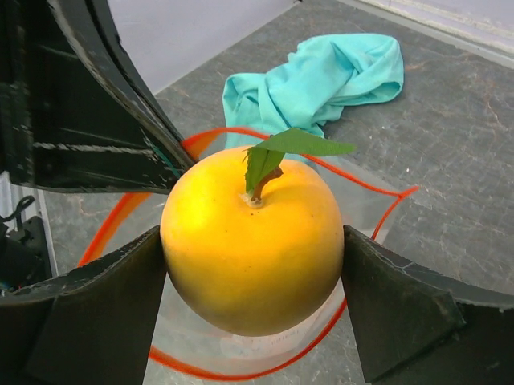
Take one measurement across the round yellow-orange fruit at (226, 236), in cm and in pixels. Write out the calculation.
Actual size ≈ 7.1 cm
Edges: (162, 219), (341, 268)
Size in pixels = √((341 − 162)² + (268 − 219)²) = 186 px
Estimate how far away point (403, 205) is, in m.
0.37
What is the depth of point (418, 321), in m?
0.07
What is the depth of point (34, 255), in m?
0.47
